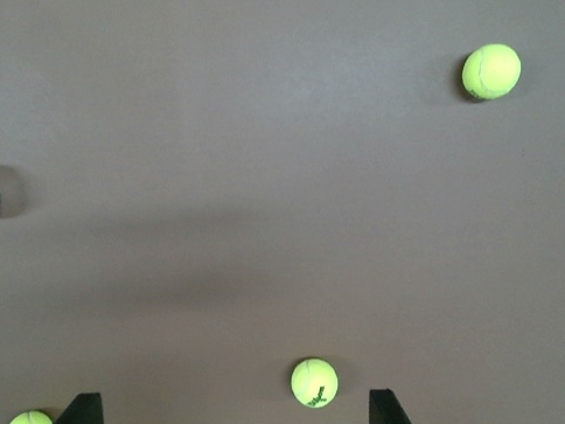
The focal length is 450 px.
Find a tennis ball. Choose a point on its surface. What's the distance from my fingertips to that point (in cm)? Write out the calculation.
Where the fingertips would meet: pixel (236, 397), depth ≈ 16.4 cm
Tennis ball: pixel (490, 74), depth ≈ 55.3 cm
Ahead = object depth - fingertip depth = 55.3 - 16.4 = 38.9 cm
Right of the fingertips ≈ 28.8 cm
Down from the fingertips ≈ -25.6 cm
Distance = √(ahead² + right² + down²) = √(38.9² + 28.8² + (-25.6)²) = 54.8 cm
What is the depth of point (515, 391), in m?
0.71
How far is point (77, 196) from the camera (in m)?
0.65
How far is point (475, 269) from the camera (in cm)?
66.5
